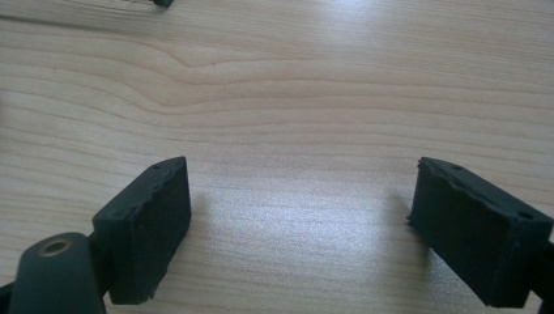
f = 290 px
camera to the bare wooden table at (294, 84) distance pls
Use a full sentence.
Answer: Relative to the camera, the bare wooden table at (294, 84) sits at a depth of 13.4 centimeters.
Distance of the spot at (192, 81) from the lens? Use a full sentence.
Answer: By my estimate, the spot at (192, 81) is 13.4 centimeters from the camera.
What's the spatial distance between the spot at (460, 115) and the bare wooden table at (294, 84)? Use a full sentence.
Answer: distance from the spot at (460, 115) to the bare wooden table at (294, 84) is roughly 7.5 centimeters
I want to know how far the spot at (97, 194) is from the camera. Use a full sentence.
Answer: In camera coordinates, the spot at (97, 194) has a depth of 10.7 centimeters.
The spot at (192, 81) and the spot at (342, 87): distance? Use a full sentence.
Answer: The distance separating the spot at (192, 81) and the spot at (342, 87) is roughly 7.1 centimeters.
